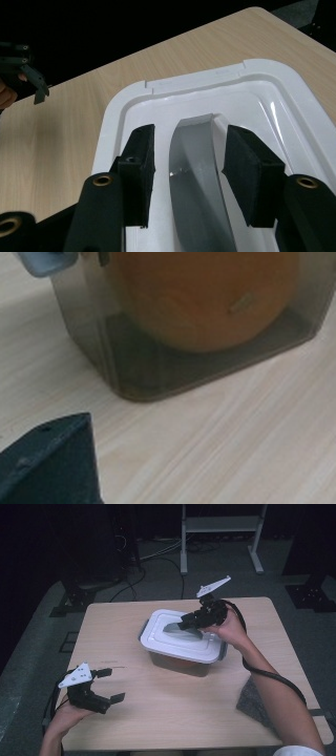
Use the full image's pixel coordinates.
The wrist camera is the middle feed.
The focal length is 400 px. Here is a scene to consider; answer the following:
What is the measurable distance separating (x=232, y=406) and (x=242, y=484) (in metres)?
0.07

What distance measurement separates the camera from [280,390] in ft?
0.95

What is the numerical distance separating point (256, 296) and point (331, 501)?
14.3 centimetres

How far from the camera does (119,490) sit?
230 mm

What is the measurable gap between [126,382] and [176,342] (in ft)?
0.14

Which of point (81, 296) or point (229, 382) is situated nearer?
point (81, 296)

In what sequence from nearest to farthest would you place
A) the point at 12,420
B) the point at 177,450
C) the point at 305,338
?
the point at 177,450
the point at 12,420
the point at 305,338

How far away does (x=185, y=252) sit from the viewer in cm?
22.0

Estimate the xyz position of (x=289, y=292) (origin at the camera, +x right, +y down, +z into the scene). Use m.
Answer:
(0.089, -0.063, 0.283)

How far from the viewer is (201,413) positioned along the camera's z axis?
0.27 meters

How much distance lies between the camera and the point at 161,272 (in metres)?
0.22

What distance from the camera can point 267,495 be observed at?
8.65 inches

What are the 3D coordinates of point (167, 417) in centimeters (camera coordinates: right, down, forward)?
(0.0, 2.7, 27.3)

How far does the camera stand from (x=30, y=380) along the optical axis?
1.009 ft

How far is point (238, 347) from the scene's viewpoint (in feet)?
0.96

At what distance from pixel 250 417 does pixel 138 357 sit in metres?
0.09

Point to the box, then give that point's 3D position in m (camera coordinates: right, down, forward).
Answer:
(207, 292), at (0.025, -0.052, 0.246)

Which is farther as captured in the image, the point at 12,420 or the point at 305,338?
the point at 305,338
